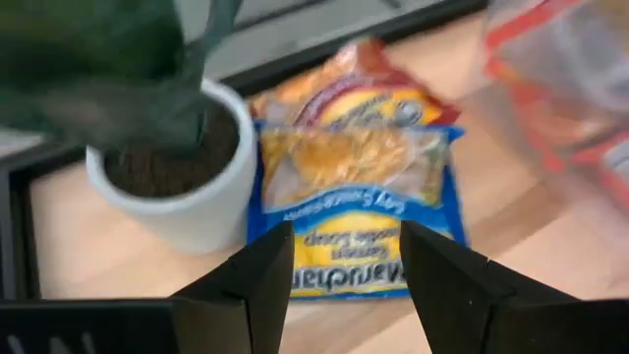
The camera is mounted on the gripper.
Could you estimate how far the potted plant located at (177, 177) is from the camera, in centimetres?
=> 17.7 cm.
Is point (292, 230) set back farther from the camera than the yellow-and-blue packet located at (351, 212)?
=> No.
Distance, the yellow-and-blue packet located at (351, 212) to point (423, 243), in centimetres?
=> 12.1 cm.
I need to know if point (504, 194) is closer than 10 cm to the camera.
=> No.
